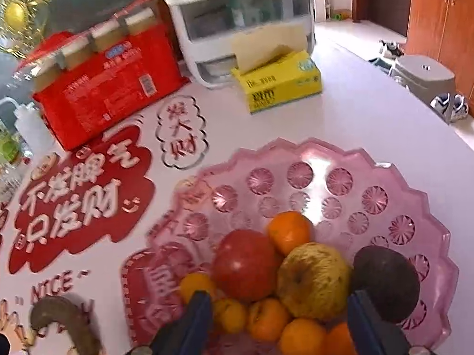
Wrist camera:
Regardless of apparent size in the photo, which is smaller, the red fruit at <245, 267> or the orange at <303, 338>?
The orange.

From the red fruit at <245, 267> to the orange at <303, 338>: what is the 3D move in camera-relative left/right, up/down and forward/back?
Right: 47 mm, down: 52 mm and back: 29 mm.

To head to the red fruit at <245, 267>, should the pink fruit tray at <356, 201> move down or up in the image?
Down.

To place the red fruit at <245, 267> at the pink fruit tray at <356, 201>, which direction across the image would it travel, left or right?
Right.

